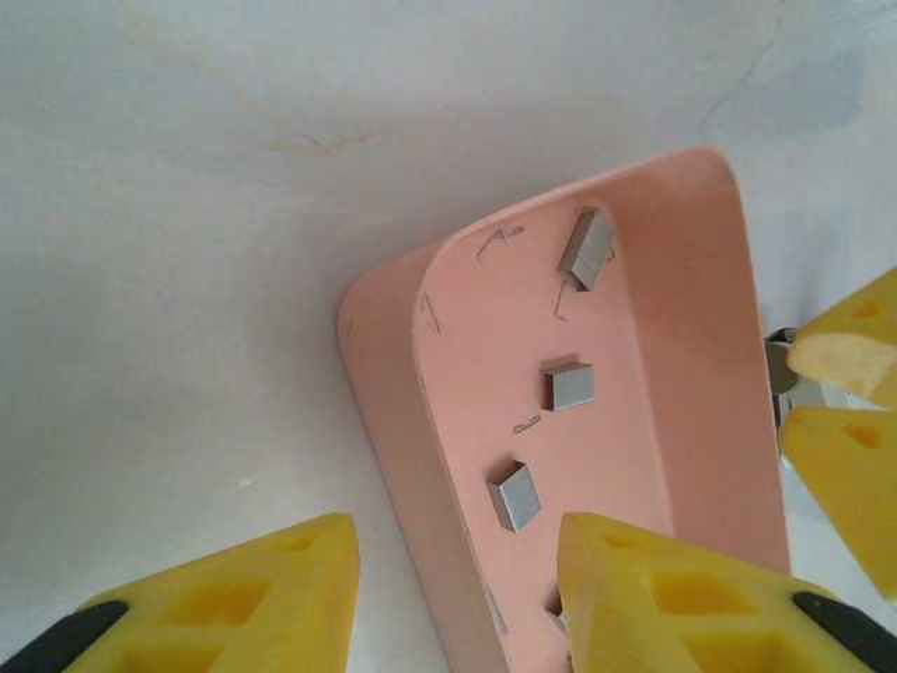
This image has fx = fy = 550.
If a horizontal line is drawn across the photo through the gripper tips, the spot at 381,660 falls below it.
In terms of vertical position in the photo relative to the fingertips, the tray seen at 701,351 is further up.
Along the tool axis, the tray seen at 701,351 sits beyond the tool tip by 10 cm.
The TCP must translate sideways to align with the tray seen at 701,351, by 9 cm right.
